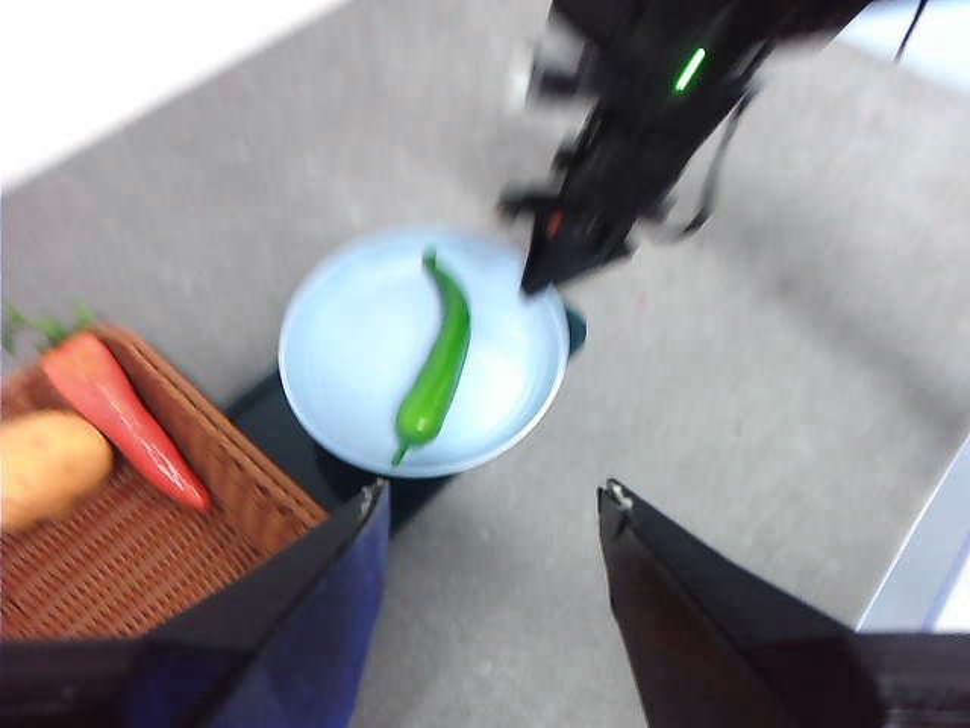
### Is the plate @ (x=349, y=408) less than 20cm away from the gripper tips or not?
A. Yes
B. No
B

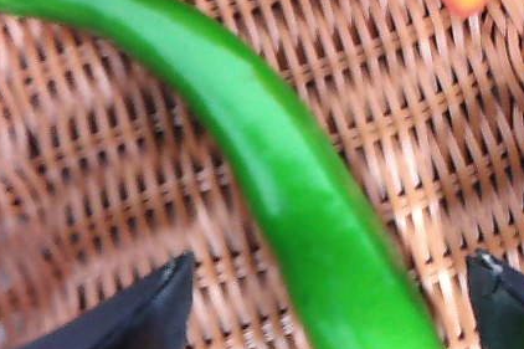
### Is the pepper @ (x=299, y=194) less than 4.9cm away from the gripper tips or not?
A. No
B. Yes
B

